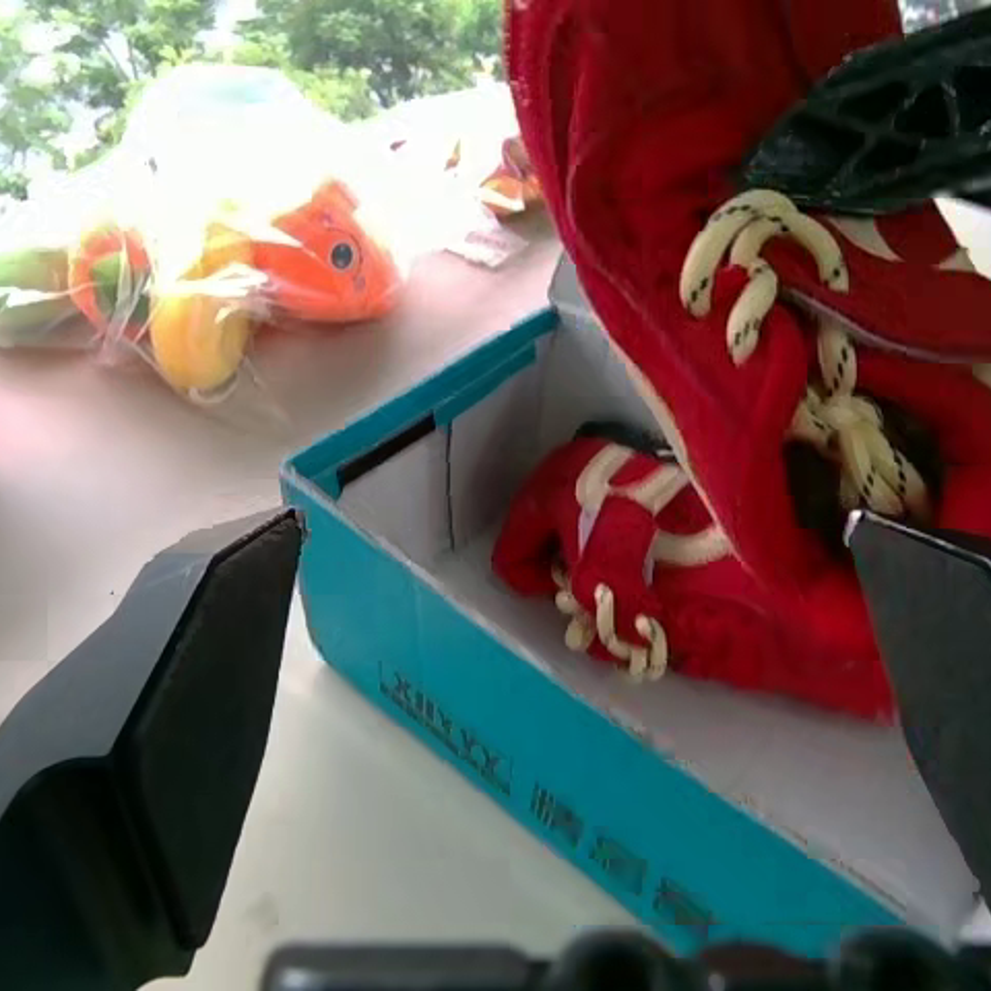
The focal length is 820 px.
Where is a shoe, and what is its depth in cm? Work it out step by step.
Location: (769, 325)
Edge pixels: (624, 360), (943, 221)
Span in the image = sqrt((943 - 624)^2 + (360 - 221)^2) = 348 px
Physical span ≈ 6.6 cm
Distance = focal length * physical span / span in the image = 820 * 6.6 / 348 = 15.6 cm
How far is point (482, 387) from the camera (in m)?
0.286
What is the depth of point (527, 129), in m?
0.176
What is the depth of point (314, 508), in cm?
23.1
